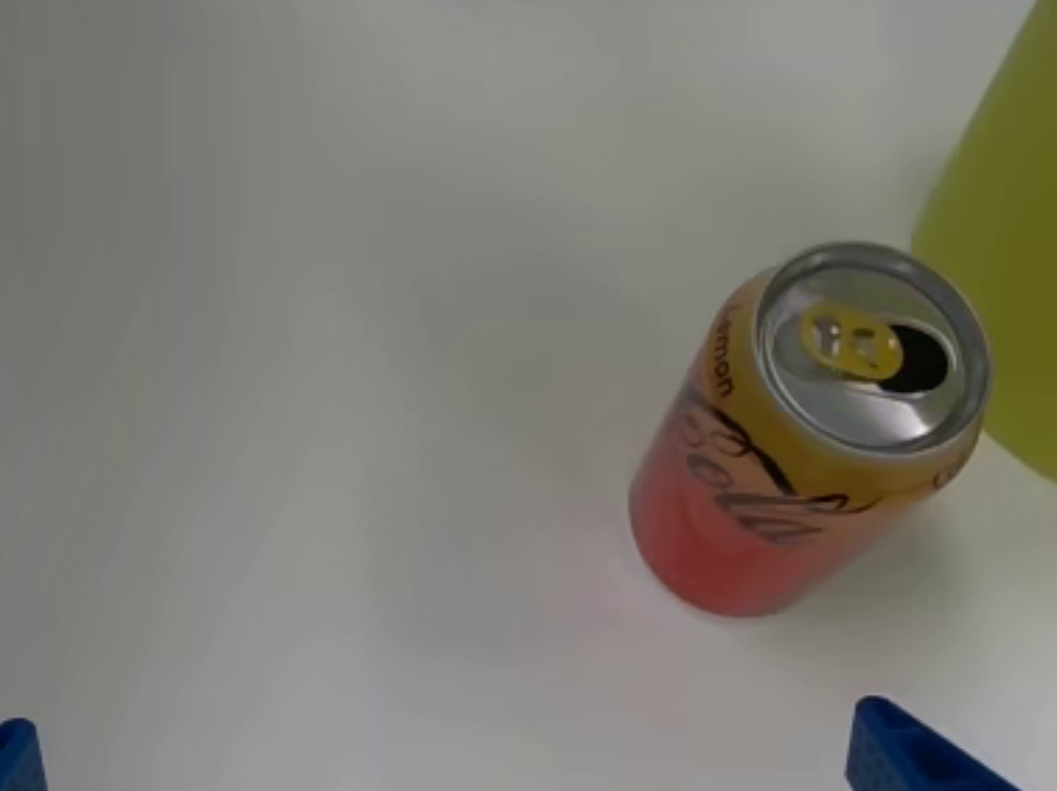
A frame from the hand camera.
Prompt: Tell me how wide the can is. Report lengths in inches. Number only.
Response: 2.6

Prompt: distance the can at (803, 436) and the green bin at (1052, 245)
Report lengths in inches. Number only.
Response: 4.8

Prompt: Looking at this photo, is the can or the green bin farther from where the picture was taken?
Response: green bin

